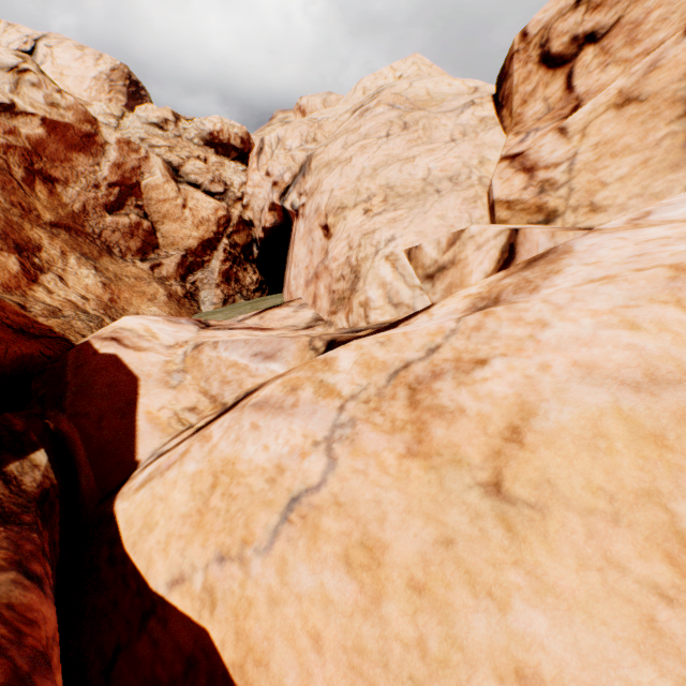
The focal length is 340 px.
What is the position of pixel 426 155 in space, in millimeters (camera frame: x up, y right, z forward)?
(6118, 2717, 11219)

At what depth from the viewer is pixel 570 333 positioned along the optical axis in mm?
3441

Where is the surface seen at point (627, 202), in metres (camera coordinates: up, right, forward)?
(2.50, 5.05, 6.08)

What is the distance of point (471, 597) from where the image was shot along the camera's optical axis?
8.34ft

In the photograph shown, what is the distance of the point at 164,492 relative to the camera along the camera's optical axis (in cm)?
452

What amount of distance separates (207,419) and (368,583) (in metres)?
4.29

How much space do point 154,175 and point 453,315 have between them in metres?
16.2

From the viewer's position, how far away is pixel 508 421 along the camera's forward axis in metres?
3.20

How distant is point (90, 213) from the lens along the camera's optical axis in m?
13.6

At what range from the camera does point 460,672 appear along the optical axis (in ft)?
7.82

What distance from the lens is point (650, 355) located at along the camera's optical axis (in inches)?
116

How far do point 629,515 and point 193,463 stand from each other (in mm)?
4743

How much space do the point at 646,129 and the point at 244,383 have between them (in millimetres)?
8864

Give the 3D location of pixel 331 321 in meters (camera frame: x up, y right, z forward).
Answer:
(0.60, -0.31, 9.40)

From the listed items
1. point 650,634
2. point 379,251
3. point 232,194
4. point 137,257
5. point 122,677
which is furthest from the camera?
point 232,194

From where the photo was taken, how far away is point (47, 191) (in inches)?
482

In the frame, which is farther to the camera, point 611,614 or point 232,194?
point 232,194

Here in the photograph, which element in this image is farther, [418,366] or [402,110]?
[402,110]

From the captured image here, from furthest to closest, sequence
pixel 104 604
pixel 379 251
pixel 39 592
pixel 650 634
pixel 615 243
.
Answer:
pixel 379 251, pixel 615 243, pixel 104 604, pixel 39 592, pixel 650 634

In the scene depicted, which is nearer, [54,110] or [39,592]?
[39,592]

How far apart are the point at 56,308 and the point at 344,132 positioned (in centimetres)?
1226

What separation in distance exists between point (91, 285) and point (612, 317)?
14.8 metres

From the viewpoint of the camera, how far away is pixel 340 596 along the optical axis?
2902 mm
